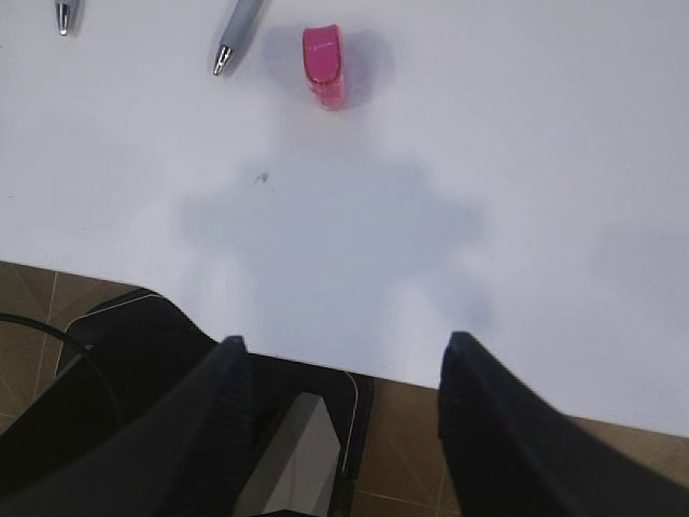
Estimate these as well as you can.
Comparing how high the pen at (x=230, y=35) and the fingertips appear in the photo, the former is higher.
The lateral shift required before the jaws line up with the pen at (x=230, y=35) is 2.2 in to the left.
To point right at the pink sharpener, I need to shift 0.2 in to the left and 2.1 in up.
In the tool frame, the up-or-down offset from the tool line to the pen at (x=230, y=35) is 2.1 in up.
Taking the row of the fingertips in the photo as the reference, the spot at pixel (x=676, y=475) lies below it.
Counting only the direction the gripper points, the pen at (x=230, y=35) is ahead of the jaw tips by 8.4 in.
